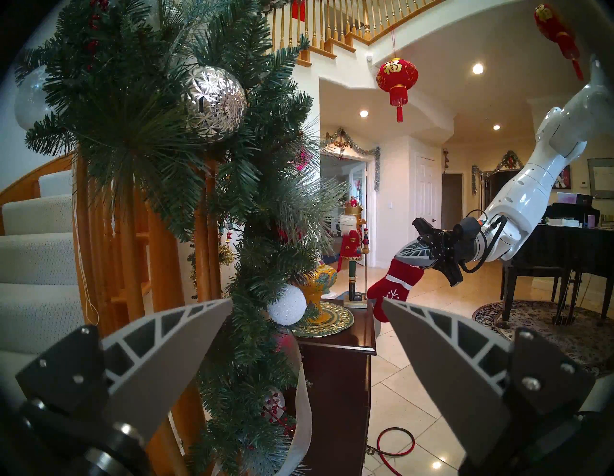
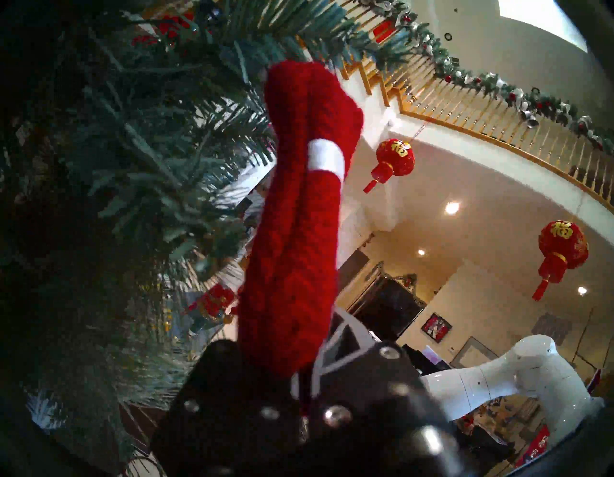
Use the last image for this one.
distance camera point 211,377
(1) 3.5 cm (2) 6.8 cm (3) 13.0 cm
2
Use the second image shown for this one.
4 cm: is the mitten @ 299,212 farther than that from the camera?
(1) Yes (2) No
1
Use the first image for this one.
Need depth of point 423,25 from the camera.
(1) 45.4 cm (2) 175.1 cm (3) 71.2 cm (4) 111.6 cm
2
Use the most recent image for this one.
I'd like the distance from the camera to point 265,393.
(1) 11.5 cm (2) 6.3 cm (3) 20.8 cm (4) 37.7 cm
2
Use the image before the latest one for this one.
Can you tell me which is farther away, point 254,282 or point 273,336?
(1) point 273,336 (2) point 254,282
1
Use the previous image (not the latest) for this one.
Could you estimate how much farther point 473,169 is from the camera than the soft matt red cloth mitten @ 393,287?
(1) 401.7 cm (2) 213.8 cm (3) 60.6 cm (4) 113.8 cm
1
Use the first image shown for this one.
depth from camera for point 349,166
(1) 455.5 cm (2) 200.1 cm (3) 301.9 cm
1
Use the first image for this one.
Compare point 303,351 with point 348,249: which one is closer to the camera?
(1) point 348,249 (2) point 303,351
2
